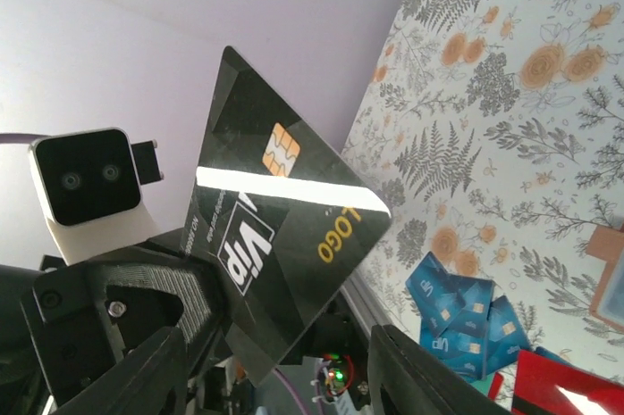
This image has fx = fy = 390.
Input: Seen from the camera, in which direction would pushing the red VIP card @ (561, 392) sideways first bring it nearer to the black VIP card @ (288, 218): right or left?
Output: left
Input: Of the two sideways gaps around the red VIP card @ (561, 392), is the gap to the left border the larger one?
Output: yes
